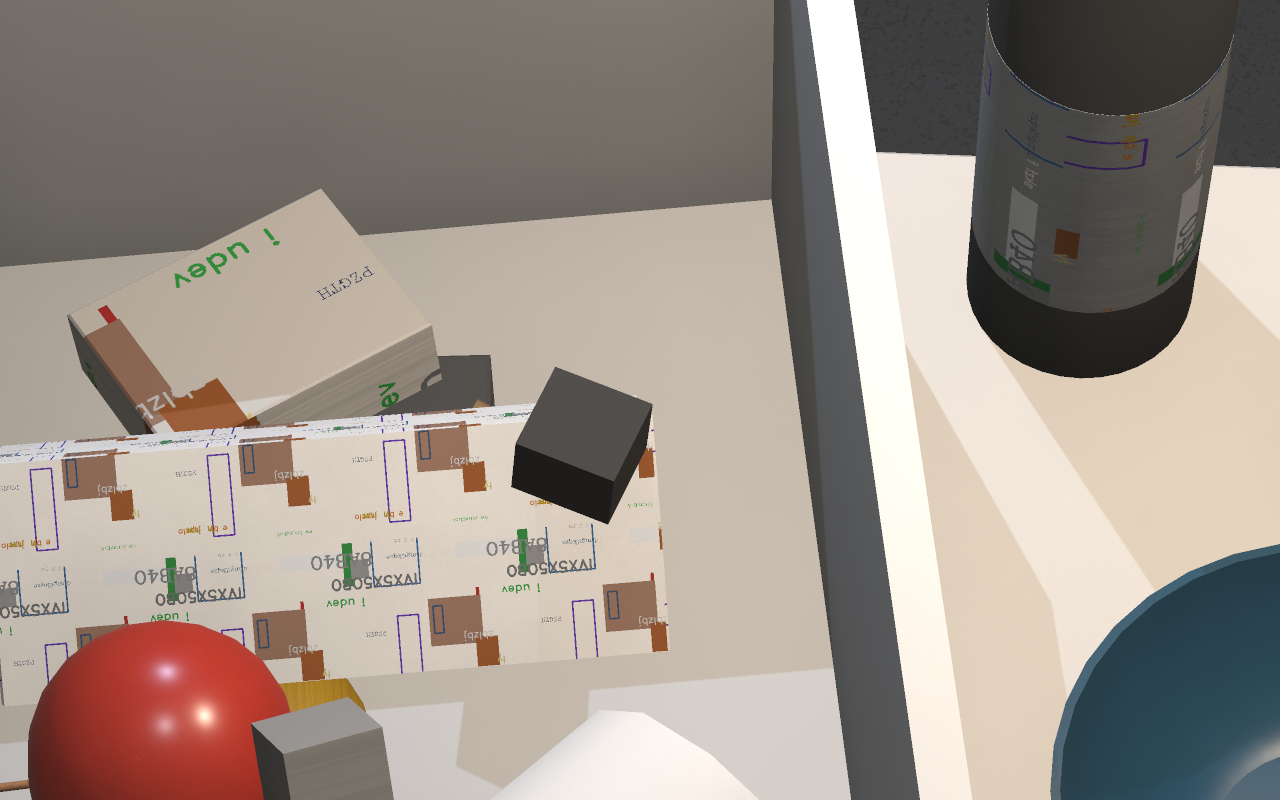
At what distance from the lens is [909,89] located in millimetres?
2452

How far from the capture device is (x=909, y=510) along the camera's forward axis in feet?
3.98

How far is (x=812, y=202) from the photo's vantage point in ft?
4.43

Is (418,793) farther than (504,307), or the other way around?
(504,307)

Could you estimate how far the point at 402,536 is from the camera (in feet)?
4.28

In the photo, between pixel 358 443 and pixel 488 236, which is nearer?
pixel 358 443

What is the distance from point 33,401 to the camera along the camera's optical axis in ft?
4.90

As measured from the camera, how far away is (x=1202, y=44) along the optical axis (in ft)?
4.43

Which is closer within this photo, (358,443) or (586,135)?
(358,443)

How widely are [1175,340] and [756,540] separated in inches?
6.33

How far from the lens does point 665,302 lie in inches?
59.45

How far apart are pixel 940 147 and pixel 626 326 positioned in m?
0.95

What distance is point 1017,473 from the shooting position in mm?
1476

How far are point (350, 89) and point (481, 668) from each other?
19.2cm

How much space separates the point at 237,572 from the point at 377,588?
0.134 feet

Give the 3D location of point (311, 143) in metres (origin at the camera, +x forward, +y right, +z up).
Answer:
(1.479, -0.108, 0.084)

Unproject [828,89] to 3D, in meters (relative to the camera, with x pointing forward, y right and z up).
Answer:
(1.288, 0.054, 0.089)
